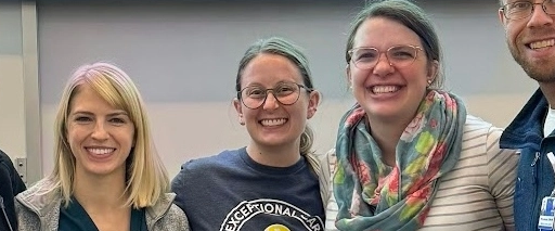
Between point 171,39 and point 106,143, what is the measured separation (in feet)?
2.64

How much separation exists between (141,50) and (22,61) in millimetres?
397

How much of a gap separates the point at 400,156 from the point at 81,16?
4.23 ft

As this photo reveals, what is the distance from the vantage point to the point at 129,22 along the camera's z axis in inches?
98.1

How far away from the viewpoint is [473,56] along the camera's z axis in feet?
8.48

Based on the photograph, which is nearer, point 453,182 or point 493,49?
point 453,182

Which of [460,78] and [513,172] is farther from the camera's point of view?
[460,78]

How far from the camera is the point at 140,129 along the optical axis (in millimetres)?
1846

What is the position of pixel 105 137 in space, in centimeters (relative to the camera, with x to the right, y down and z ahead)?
(-42, 5, 177)

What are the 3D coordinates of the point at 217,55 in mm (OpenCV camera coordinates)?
(-209, -203, 2524)

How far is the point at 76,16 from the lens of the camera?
8.11ft

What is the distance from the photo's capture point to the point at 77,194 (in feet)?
5.90

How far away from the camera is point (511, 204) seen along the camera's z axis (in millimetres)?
1676

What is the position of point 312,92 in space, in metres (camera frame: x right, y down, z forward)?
(0.09, -0.06, 1.99)

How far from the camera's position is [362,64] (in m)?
1.79

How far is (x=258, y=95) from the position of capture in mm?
1881

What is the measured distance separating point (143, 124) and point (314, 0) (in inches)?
35.8

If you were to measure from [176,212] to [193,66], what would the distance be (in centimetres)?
80

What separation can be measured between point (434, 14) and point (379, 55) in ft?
2.87

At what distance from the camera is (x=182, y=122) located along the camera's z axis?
2.53 metres

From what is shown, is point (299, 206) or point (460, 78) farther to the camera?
point (460, 78)
